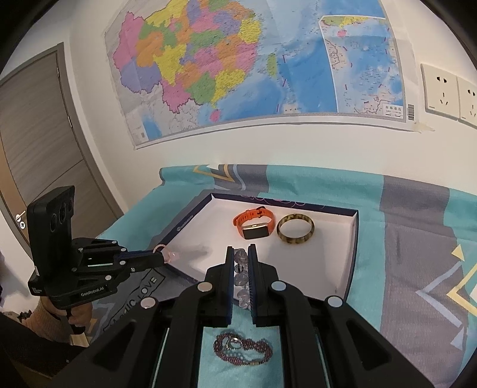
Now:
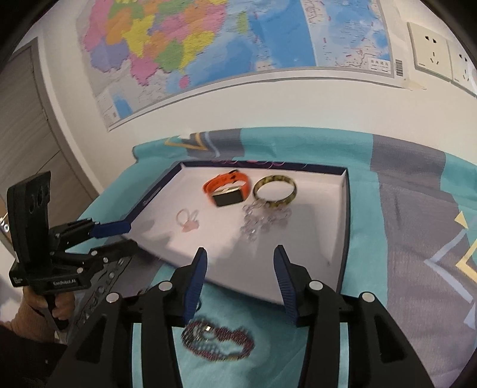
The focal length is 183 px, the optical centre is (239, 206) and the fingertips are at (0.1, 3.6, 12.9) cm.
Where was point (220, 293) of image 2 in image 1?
[247, 312]
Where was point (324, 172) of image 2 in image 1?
[339, 213]
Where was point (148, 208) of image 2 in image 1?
[181, 234]
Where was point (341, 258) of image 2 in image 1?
[345, 287]
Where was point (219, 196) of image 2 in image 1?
[248, 230]
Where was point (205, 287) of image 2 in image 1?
[235, 307]
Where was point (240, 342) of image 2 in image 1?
[261, 350]
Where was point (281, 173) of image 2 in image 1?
[301, 212]
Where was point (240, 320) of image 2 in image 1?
[263, 334]
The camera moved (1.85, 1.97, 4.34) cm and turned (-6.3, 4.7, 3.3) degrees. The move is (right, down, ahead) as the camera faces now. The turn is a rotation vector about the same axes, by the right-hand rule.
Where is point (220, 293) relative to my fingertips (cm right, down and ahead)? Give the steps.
Match in image 1: (247, 312)
Lens distortion: too large to triangulate
Depth ≈ 16.8 cm
Right of the camera ≈ -1.9 cm
Down from the camera ≈ 8.7 cm
Offset = (right, down, depth) - fingertips = (-1.9, 8.7, 16.8) - (0.1, 3.6, 12.9) = (-2.0, 5.1, 3.9) cm
Between the fingers? no
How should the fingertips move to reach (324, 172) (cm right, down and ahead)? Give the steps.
Match in image 1: (339, 213)
Lens distortion: too large to triangulate
Depth ≈ 23.0 cm
Right of the camera ≈ 11.7 cm
Down from the camera ≈ -4.7 cm
Offset = (right, down, depth) - fingertips = (11.7, -4.7, 23.0) - (0.1, 3.6, 12.9) = (11.6, -8.3, 10.1) cm
Between the fingers? no
